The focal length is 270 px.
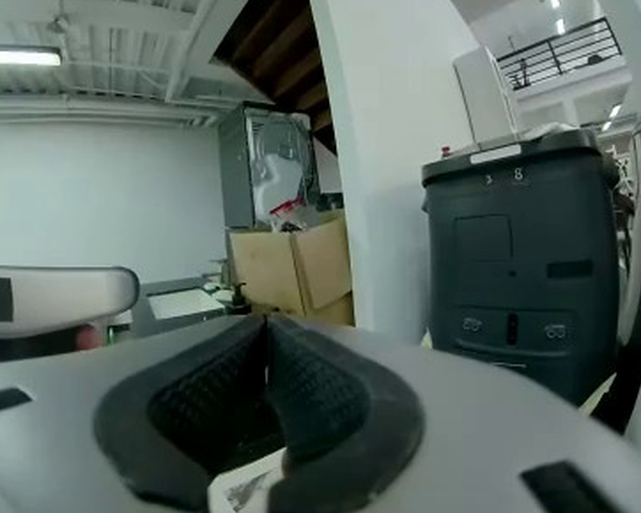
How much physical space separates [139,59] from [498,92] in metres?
3.06

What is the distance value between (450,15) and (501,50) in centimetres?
360.0

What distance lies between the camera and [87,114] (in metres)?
1.89

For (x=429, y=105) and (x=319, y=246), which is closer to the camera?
(x=319, y=246)

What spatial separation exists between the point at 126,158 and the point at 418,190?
3040mm

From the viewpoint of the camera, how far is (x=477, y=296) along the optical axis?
750 millimetres

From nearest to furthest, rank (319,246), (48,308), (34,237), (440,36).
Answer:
(48,308)
(319,246)
(440,36)
(34,237)

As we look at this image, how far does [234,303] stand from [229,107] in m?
2.61

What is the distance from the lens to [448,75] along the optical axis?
150.1 cm

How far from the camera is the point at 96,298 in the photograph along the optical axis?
0.10 meters

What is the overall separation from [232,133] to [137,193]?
176.2 cm

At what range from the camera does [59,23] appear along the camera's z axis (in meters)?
0.71

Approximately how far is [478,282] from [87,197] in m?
3.33

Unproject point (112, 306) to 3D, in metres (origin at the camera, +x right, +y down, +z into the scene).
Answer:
(-0.094, 0.029, 0.105)

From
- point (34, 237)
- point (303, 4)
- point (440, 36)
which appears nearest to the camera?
point (303, 4)

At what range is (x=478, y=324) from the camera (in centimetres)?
75.6

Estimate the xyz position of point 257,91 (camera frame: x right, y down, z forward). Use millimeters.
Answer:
(-556, -1541, 2126)

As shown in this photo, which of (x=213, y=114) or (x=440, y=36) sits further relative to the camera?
(x=213, y=114)

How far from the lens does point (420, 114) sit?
116.0cm

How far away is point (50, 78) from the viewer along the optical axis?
1.45 m

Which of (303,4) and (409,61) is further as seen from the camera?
(303,4)

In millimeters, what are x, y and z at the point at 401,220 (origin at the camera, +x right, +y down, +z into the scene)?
(309, -130, 1021)

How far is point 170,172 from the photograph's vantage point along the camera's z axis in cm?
276.1
